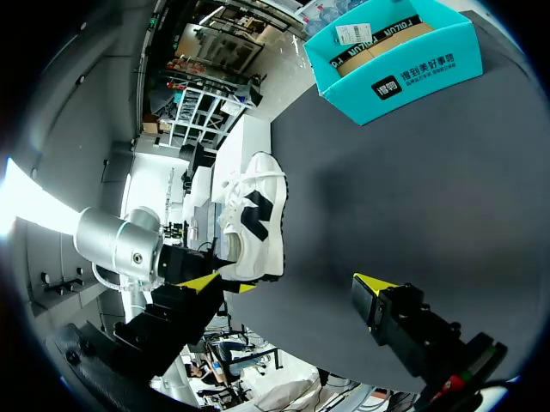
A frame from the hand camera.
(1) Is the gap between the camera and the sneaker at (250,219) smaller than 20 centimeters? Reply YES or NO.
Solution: NO
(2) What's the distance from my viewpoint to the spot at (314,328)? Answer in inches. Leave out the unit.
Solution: 17.7
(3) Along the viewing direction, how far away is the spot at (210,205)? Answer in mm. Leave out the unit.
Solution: 1519
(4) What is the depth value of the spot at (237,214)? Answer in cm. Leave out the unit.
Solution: 33.1
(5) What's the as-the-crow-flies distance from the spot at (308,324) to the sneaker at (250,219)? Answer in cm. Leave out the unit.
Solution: 38.5
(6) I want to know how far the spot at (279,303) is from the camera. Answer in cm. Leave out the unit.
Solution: 59.1
